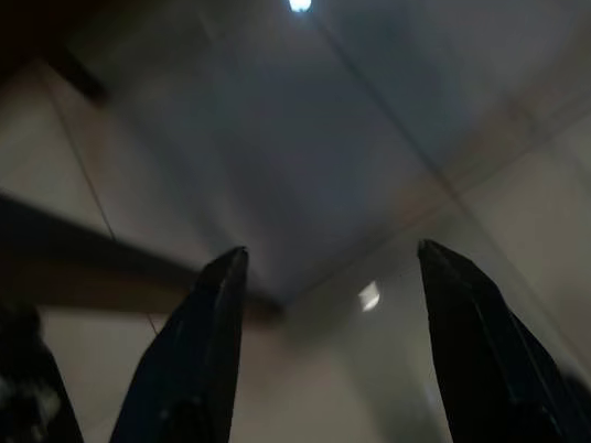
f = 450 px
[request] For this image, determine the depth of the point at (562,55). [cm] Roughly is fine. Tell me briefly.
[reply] Maybe 76 cm.
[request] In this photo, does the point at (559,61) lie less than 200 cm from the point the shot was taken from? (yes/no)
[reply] yes
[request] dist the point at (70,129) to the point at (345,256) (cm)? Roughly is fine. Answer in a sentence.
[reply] They're about 60 cm apart.
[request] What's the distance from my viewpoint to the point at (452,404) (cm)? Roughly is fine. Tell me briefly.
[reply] 9 cm from the camera.
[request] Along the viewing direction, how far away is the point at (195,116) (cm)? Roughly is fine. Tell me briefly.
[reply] 84 cm from the camera.
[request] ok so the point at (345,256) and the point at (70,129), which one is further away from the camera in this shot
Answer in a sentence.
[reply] The point at (70,129) is the more distant one.
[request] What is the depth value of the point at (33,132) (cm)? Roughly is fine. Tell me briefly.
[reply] 91 cm.
